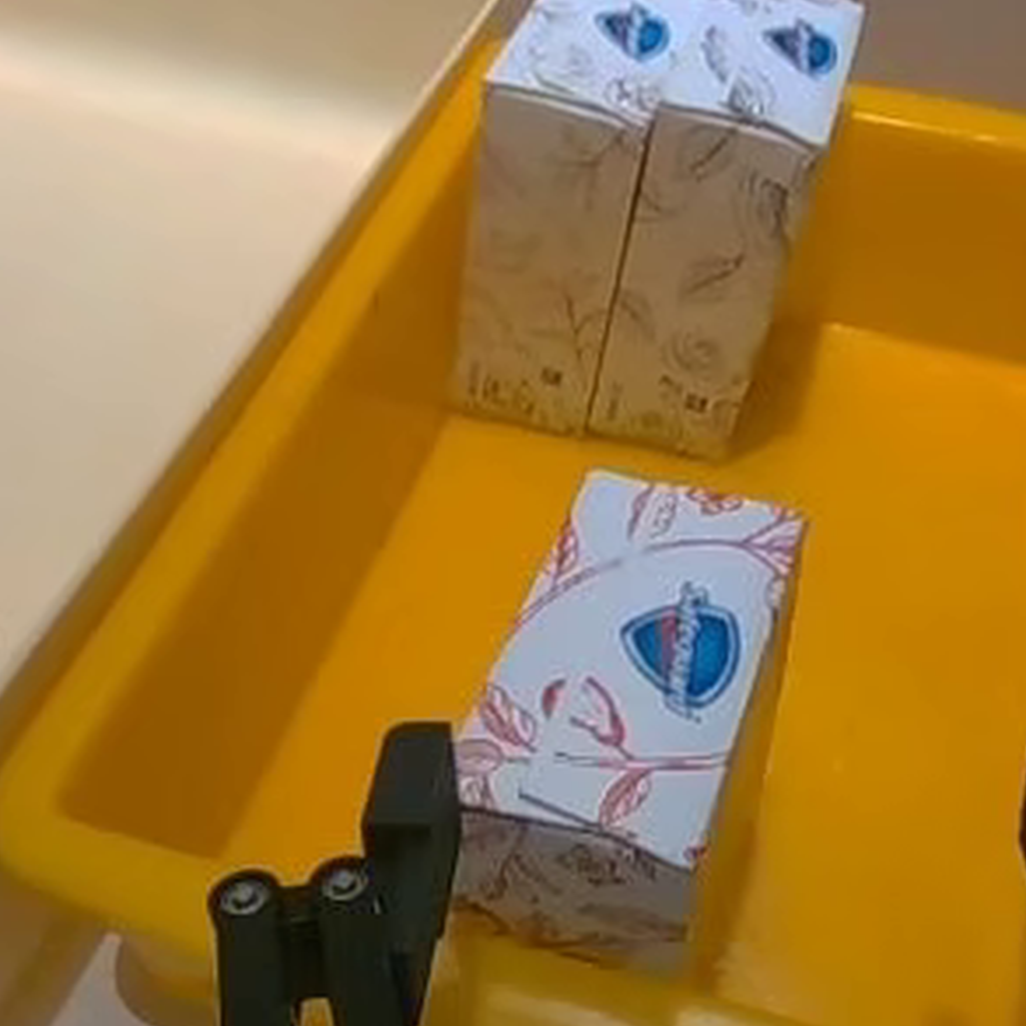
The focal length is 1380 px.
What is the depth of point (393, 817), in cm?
15.2
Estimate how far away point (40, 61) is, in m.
0.45
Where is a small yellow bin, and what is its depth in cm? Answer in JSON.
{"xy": [978, 390], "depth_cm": 37.2}
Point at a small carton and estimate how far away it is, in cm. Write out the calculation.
Location: (751, 99)
Opposite edges: (640, 188), (797, 238)
Size in pixels = sqrt((797 - 640)**2 + (238 - 188)**2) = 165 px
Real size ~ 3.5 cm
Depth = focal length * real size / size in pixels = 1380 * 3.5 / 165 = 29.3 cm
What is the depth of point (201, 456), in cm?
24.6
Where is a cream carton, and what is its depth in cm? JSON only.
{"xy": [604, 740], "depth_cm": 17.8}
